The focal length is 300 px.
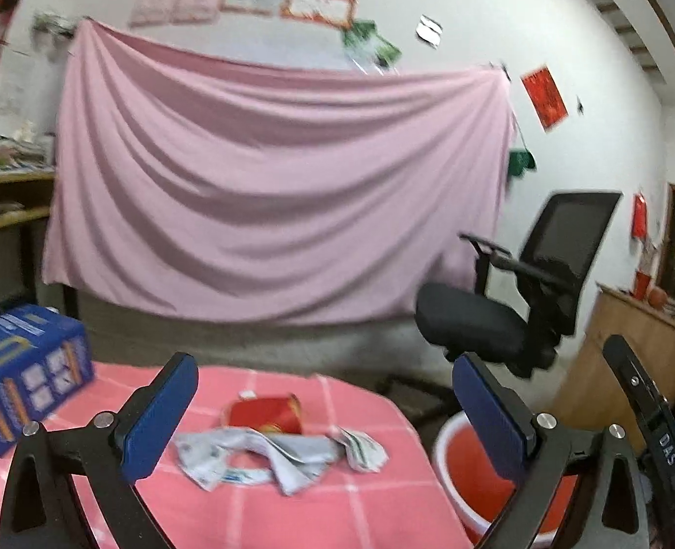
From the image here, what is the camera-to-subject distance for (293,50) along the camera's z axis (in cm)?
89.2

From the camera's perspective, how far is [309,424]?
32.9 centimetres

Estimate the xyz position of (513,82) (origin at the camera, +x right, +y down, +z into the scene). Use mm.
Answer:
(902, -949, 1095)

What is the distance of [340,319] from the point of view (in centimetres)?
117.2

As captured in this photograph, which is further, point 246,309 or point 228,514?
point 246,309

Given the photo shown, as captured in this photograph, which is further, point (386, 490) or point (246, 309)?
point (246, 309)

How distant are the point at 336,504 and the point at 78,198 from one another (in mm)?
1169

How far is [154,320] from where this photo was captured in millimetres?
1069

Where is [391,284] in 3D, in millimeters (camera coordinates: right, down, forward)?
(212, 40, 1178)

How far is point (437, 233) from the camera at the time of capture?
45.54 inches

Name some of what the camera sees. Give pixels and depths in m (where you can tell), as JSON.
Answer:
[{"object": "blue tissue box", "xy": [26, 370]}, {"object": "pink checked tablecloth", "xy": [242, 528]}, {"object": "black office chair", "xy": [517, 291]}, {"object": "pink sheet", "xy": [271, 183], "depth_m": 0.969}, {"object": "red can", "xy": [267, 412], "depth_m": 0.292}]

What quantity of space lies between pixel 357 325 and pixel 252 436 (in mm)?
1023

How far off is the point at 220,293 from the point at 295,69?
0.850 metres

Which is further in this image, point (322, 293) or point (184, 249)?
point (322, 293)

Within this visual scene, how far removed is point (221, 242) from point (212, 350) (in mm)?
485

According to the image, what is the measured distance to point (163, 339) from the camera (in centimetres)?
110.4

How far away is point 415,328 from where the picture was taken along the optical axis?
1.322 metres

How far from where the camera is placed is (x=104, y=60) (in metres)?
0.646
